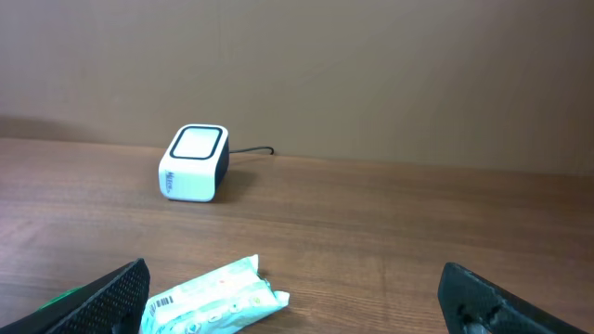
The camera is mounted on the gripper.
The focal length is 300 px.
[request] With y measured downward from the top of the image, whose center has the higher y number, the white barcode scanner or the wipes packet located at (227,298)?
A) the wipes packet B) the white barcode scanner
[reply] A) the wipes packet
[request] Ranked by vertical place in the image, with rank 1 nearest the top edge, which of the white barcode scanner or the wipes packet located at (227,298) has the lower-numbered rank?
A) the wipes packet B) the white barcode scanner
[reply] B) the white barcode scanner
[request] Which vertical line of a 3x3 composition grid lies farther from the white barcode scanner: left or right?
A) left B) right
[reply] B) right
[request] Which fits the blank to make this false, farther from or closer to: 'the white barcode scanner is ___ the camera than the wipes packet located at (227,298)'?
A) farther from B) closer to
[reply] B) closer to
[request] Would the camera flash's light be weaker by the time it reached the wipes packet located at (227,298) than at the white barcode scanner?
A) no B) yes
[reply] A) no
